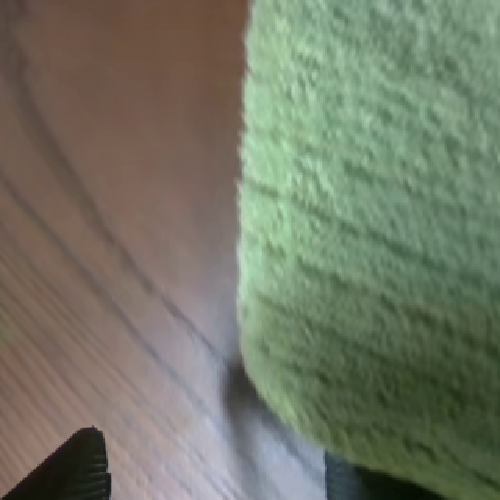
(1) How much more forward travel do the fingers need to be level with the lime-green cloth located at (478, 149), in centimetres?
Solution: 0.6
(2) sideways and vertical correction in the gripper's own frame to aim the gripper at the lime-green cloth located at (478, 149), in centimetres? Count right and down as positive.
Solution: [4.1, -5.7]
